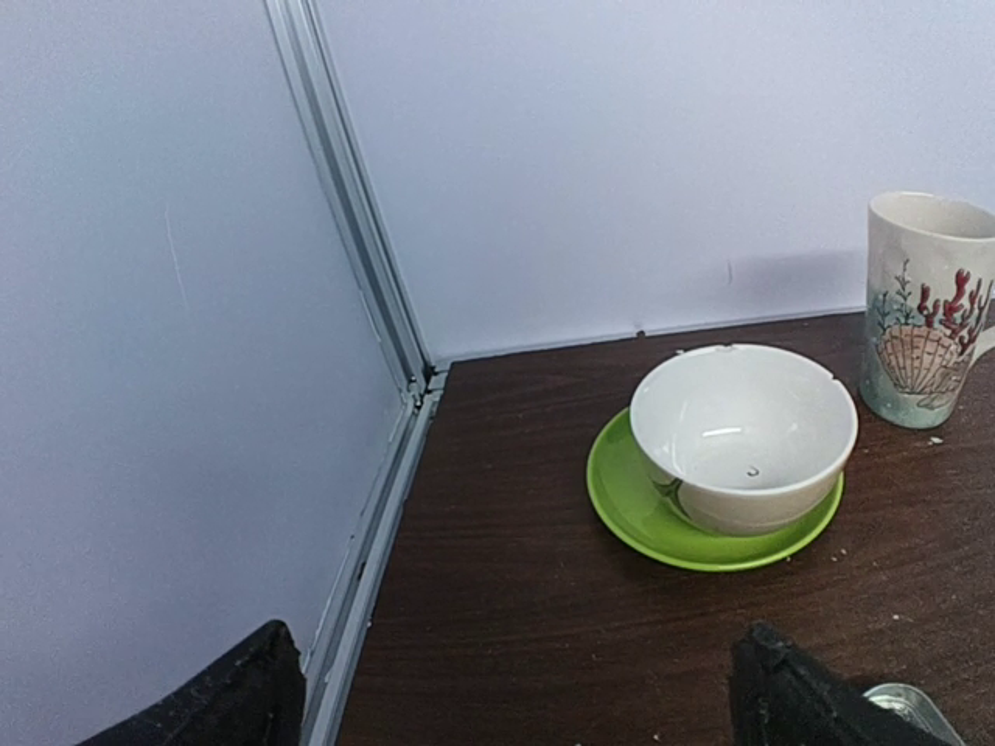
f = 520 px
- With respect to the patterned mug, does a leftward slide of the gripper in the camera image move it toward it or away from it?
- Away from it
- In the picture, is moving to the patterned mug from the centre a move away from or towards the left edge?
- Away from
